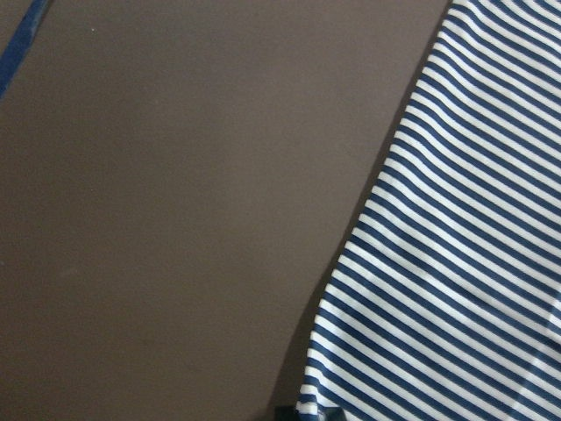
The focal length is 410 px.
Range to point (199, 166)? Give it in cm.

17.3

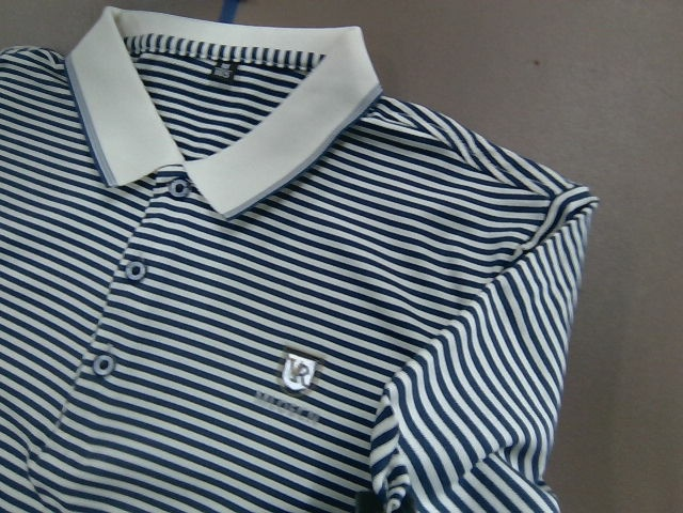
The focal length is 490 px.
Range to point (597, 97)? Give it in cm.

26.4

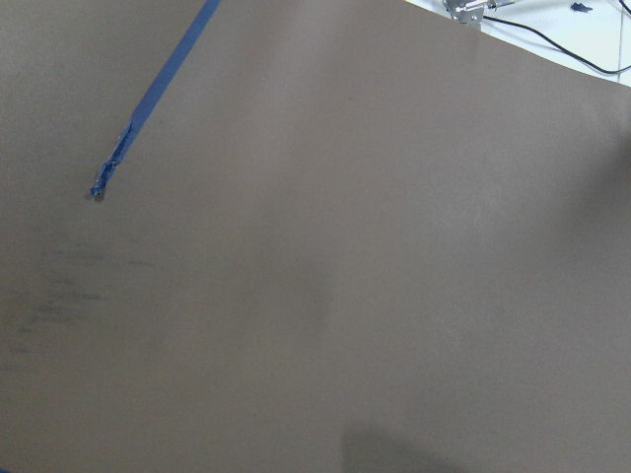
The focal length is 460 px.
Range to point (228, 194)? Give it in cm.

28.5

